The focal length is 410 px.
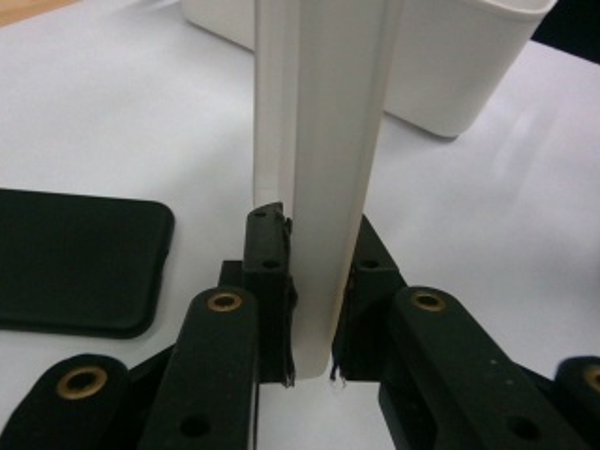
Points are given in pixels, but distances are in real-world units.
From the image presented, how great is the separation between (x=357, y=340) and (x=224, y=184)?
0.18m

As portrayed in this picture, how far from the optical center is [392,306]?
76 millimetres

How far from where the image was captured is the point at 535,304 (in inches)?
8.89

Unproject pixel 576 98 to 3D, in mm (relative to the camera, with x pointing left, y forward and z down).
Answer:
(-237, 371, -109)

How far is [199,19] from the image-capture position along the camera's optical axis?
34.1cm

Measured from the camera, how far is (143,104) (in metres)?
0.28

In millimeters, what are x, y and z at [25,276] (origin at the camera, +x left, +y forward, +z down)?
(126, 174, 24)

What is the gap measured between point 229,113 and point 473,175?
173 mm

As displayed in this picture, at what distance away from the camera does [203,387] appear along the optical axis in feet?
0.17

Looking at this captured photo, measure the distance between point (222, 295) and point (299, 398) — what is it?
0.384 ft

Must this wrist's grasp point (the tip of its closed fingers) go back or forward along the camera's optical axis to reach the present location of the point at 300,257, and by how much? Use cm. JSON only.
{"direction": "back", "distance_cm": 3.9}

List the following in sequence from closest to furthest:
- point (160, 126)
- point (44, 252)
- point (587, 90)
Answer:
point (44, 252) < point (160, 126) < point (587, 90)

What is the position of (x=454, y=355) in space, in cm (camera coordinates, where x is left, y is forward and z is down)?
(-2.2, 6.2, 1.9)

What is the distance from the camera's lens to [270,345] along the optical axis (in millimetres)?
80

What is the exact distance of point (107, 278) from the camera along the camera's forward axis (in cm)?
18.1

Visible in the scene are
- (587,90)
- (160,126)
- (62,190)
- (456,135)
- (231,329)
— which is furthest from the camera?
(587,90)

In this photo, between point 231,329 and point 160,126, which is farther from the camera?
point 160,126

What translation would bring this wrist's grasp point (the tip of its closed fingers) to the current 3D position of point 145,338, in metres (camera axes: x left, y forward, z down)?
(0.070, 0.063, 0.044)

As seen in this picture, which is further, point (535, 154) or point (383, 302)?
point (535, 154)

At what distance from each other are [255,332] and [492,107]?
1.114 ft

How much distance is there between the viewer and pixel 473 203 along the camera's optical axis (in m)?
0.27

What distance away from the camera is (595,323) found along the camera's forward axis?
22.5 centimetres

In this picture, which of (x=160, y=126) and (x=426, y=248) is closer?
(x=426, y=248)

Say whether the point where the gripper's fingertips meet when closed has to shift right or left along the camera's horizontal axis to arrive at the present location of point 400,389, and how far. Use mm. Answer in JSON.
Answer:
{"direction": "right", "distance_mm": 18}

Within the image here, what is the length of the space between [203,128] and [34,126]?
4.29 inches

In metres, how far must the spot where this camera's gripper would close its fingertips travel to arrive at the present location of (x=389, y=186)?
0.16

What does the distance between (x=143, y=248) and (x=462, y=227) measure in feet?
0.60
